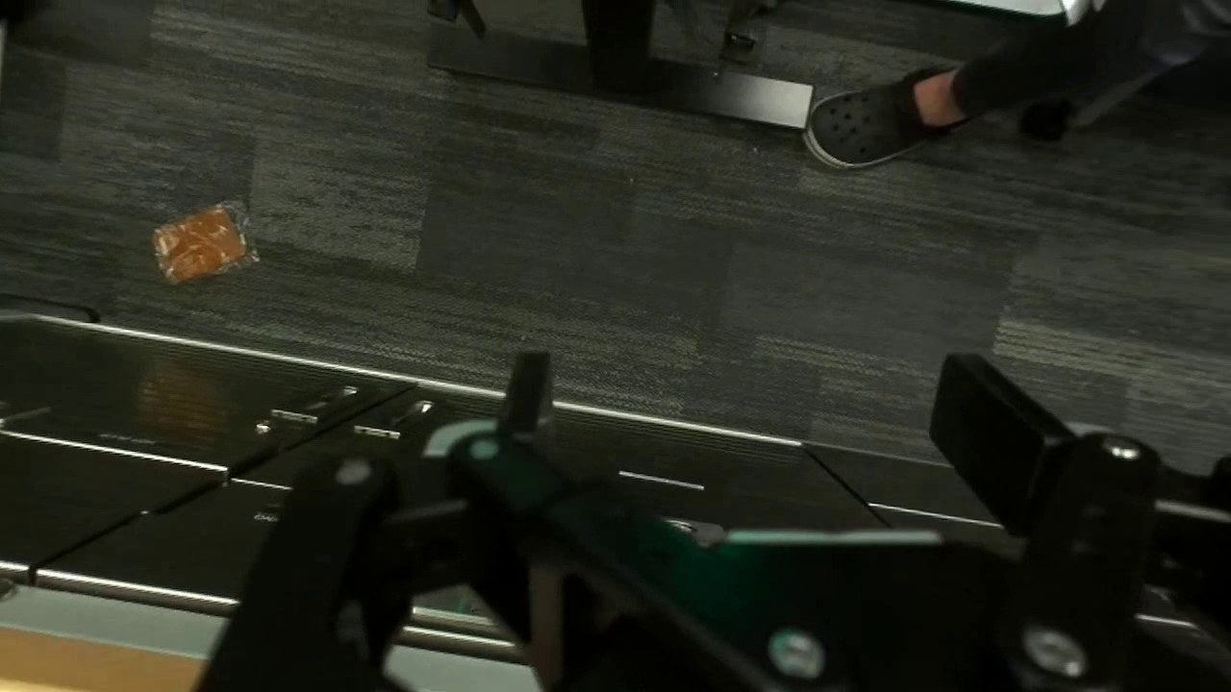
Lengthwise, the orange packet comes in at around 0.18 meters.
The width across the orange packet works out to 0.12 meters.
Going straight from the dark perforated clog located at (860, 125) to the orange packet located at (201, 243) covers 1.24 meters.
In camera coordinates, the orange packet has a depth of 1.35 meters.
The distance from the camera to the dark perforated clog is 1.24 meters.
